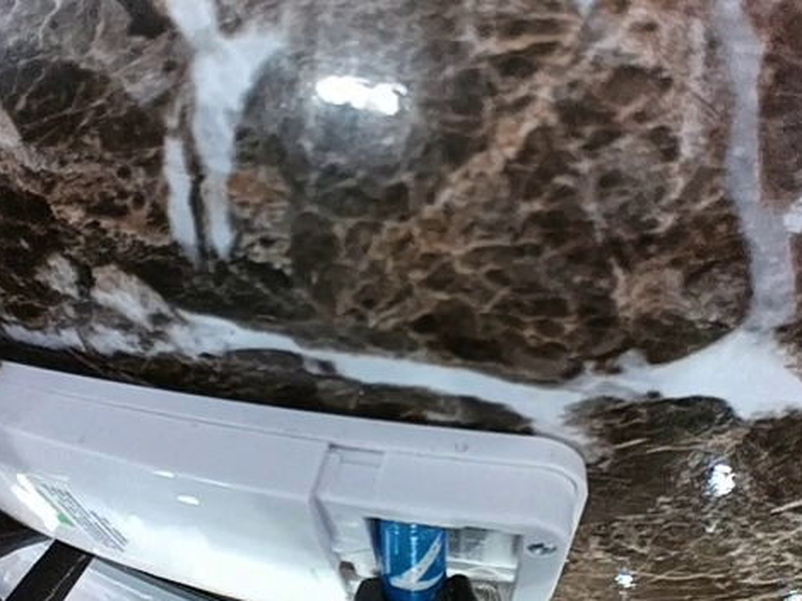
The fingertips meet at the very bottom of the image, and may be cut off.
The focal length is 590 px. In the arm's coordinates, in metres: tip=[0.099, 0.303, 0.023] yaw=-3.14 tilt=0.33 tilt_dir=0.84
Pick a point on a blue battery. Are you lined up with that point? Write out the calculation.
Blue battery: pixel (411, 548)
Going straight down, the gripper lands at: (413, 600)
Offset right in the image: about 0.000 m
Offset up in the image: about 0.024 m
Image right, in the arm's axes = (cos(yaw), sin(yaw)) = (cos(-3.14), sin(-3.14)) = (-1.000, -0.002)
Image up, in the arm's axes = (-sin(yaw), cos(yaw)) = (0.002, -1.000)
Move = offset right * image right + offset up * image up = 0.000 * (-1.000, -0.002) + 0.024 * (0.002, -1.000) = (0.000, -0.024) m
Target = tip + move = (0.099, 0.303) + (0.000, -0.024) = (0.099, 0.279) m
Distance to move = sqrt(0.000^2 + (-0.024)^2) = 0.024 m
Lined up (within 0.02 m)? 0.024 >= 0.02, so no
